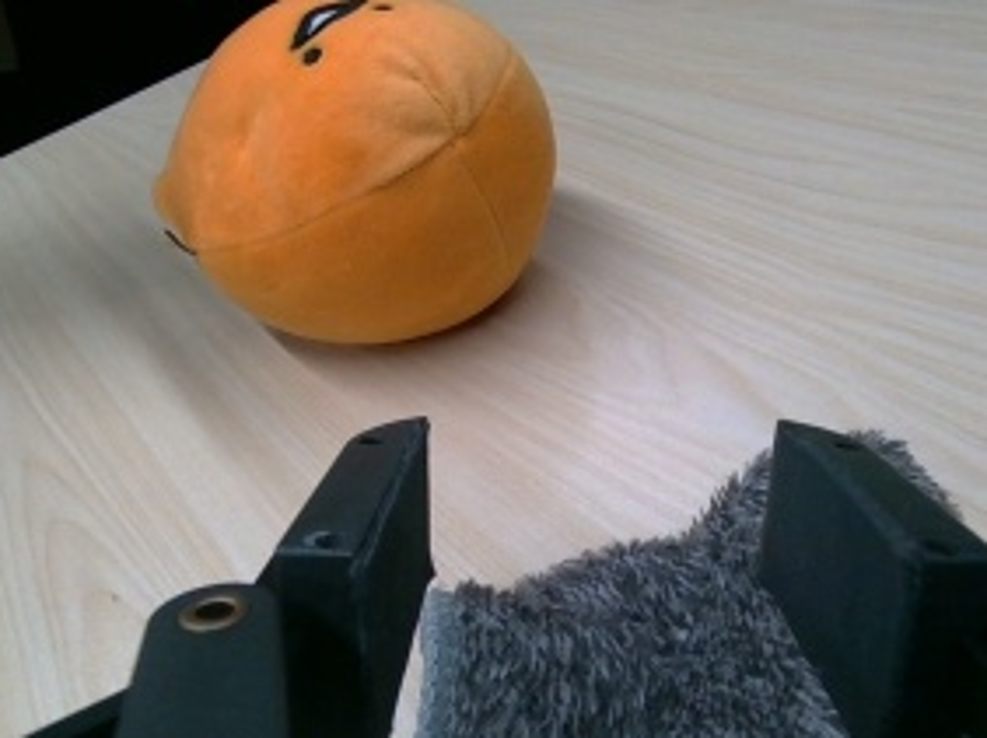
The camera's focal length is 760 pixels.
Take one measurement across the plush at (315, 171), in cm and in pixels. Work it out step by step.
Actual span: about 12.4 cm
Edges: (166, 171), (554, 171)
Apparent span = 554 - 166 = 388 px
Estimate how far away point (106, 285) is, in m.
0.36
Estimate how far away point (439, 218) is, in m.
0.22
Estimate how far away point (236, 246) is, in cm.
23.0
